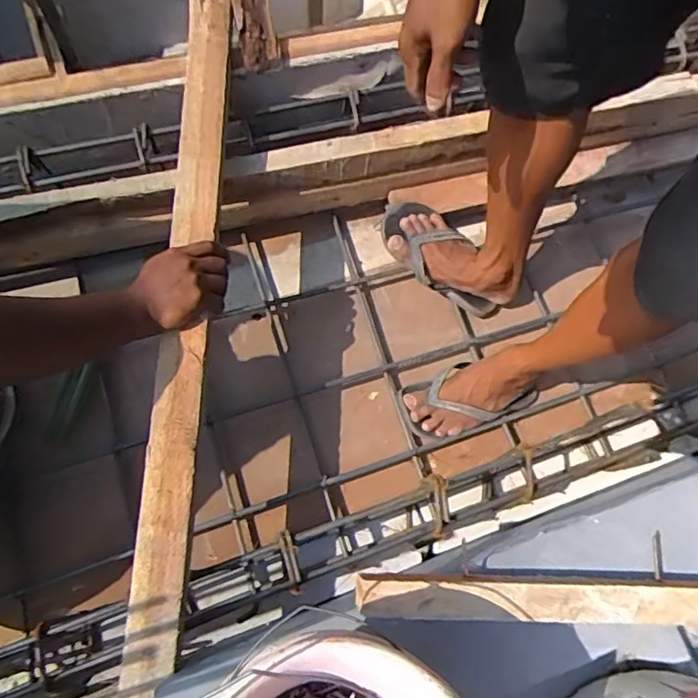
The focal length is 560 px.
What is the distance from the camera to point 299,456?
88.3 centimetres

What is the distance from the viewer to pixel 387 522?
0.837m

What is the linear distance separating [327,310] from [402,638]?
1.934 ft

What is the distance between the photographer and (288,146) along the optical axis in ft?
2.955

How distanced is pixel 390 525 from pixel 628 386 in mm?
466

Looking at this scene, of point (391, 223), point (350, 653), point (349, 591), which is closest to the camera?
point (350, 653)

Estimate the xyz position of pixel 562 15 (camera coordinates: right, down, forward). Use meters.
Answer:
(0.196, -0.302, 0.558)

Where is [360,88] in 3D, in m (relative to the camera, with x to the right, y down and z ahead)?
(0.018, -0.412, 0.952)

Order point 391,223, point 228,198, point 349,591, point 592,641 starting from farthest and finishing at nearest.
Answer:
1. point 391,223
2. point 228,198
3. point 349,591
4. point 592,641

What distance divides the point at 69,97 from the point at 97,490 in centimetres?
59.4

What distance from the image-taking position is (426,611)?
1.531 ft

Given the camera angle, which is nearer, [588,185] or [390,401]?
[390,401]

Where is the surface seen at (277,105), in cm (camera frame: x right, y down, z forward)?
(-11.4, -37.9, 92.6)

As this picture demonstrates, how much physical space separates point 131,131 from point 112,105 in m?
0.043

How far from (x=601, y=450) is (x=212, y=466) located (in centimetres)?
62.5

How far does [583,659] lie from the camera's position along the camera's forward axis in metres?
0.523

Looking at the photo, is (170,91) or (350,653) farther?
(170,91)

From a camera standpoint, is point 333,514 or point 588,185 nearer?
point 333,514

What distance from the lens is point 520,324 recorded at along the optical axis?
0.983m

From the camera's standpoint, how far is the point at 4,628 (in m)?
0.722

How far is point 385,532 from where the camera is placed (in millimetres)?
832

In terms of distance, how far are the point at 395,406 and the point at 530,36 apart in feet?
1.710

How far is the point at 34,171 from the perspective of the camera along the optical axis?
852mm
